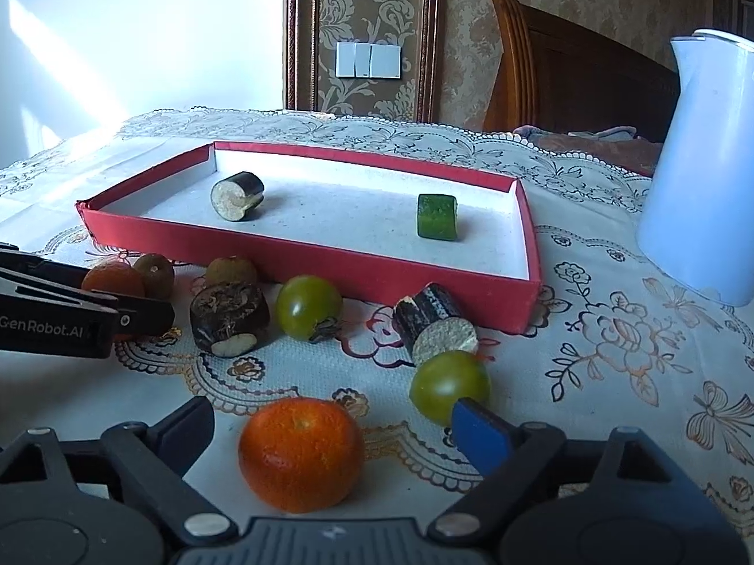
[request] If this photo were mirrored left-to-right, would the green fruit @ x=452, y=376 then appear to the right of the green tomato @ x=308, y=306?
[reply] no
[request] If the green tomato @ x=308, y=306 were moved halfway toward the green fruit @ x=452, y=376, would it then be right of the green fruit @ x=452, y=376 in the camera's view?
[reply] no
[request] Which direction, right or left, would you tug the wooden bed headboard @ x=563, y=76 to get it farther from the middle of the image?
[reply] right
